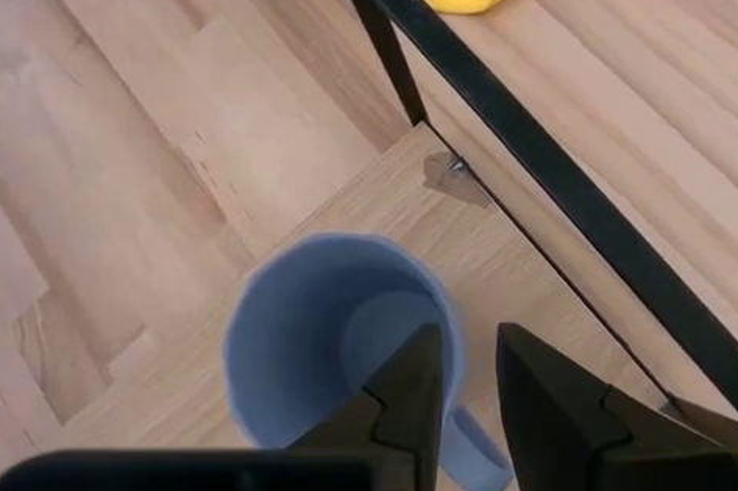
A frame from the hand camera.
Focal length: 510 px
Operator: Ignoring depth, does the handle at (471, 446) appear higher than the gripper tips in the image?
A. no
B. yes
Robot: A
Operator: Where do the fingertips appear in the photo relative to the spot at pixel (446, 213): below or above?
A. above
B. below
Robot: B
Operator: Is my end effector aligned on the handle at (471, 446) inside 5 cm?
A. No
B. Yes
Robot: A
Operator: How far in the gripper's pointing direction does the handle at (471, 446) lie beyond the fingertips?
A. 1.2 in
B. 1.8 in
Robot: B
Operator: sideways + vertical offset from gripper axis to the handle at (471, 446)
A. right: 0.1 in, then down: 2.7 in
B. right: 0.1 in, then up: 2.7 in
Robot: A
